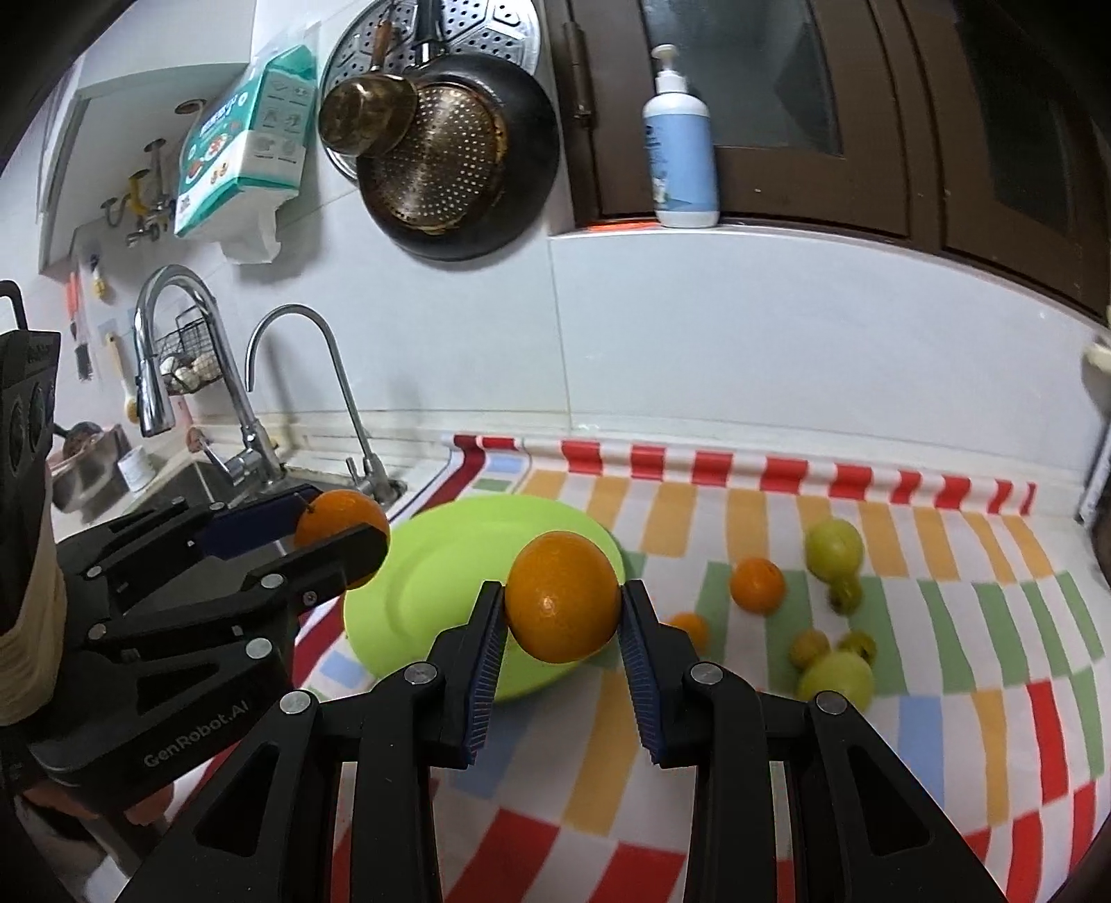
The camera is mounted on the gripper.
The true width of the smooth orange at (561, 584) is 31 millimeters.
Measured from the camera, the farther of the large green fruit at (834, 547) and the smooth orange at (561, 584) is the large green fruit.
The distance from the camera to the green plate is 375 millimeters.
